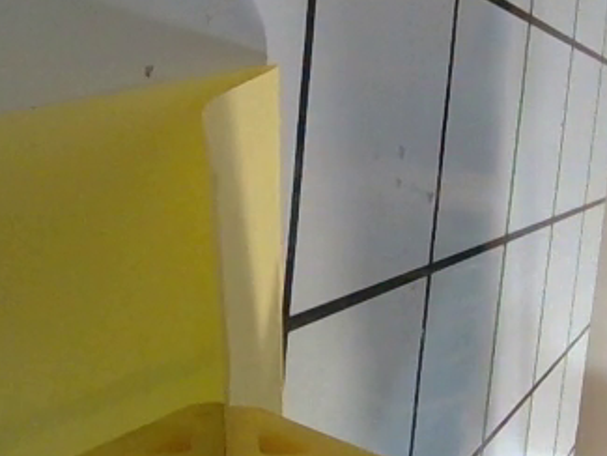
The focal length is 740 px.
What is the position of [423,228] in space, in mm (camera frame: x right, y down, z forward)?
(40, 0, 257)

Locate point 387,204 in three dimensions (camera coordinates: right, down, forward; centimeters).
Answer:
(2.5, -0.7, 22.6)

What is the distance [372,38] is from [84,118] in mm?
108

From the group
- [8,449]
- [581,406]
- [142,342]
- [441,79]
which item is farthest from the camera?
[581,406]

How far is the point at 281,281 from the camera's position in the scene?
17.2 centimetres

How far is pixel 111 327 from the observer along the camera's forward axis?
0.125m

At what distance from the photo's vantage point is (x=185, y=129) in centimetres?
13.4

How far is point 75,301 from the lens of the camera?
117 millimetres

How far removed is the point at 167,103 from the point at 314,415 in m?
0.107

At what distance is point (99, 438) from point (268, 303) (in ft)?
0.156

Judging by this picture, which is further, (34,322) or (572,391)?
(572,391)

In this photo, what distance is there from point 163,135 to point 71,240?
2.7 cm

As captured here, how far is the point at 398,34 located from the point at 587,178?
13.88 inches

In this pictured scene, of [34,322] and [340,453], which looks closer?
[340,453]

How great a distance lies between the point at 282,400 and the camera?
7.37 inches

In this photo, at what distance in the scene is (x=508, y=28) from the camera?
0.313 metres

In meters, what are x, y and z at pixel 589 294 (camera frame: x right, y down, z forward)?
(0.217, 0.050, 0.603)

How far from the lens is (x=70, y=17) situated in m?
0.107

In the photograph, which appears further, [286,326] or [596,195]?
[596,195]

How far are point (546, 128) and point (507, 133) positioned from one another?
0.241 feet

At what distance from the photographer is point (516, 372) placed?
416 millimetres

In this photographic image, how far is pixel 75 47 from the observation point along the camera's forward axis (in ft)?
0.358

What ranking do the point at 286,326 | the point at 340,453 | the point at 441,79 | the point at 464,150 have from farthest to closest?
the point at 464,150 > the point at 441,79 > the point at 286,326 > the point at 340,453
